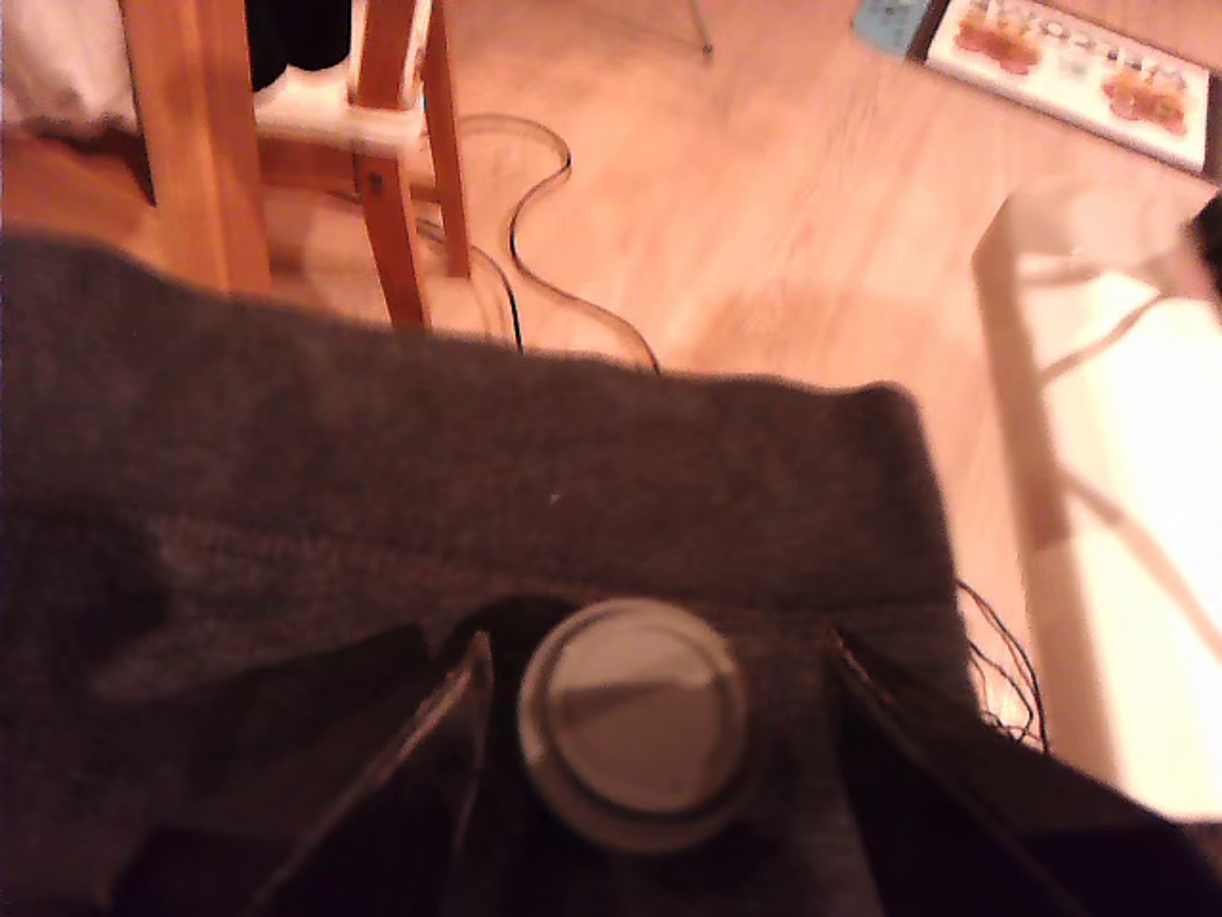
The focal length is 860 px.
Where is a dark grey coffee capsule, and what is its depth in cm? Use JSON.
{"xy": [634, 725], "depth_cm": 12.0}
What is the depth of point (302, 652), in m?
0.152
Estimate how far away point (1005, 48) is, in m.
1.767
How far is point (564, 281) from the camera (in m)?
1.241
